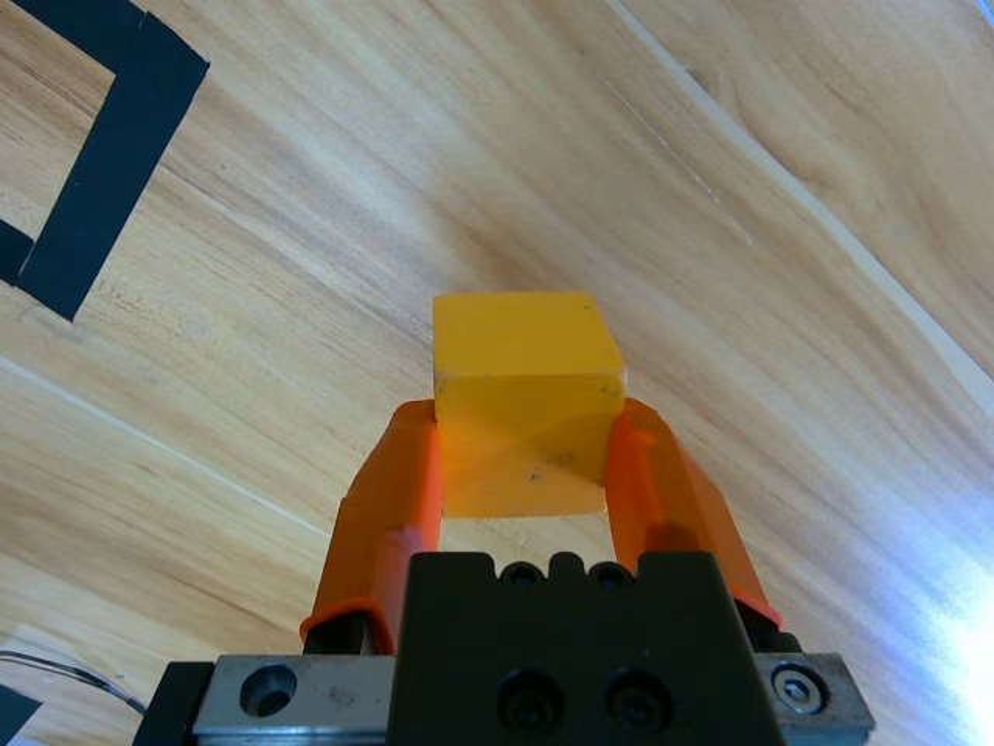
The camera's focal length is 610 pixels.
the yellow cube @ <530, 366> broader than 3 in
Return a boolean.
False
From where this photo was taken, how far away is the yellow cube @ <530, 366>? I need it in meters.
0.128
